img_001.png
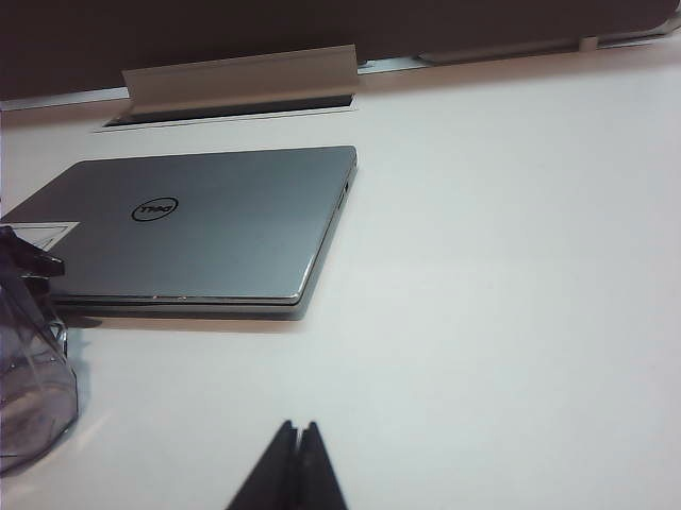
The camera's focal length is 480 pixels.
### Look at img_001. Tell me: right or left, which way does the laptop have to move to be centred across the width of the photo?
right

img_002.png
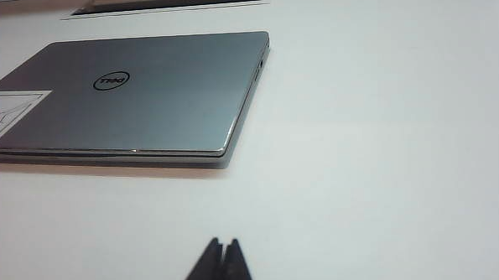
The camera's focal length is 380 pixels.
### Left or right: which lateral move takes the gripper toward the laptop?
left

